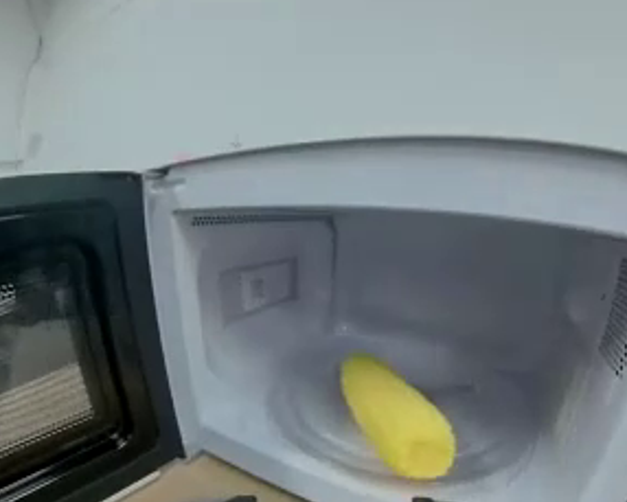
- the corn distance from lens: 179 mm
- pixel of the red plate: Not in view
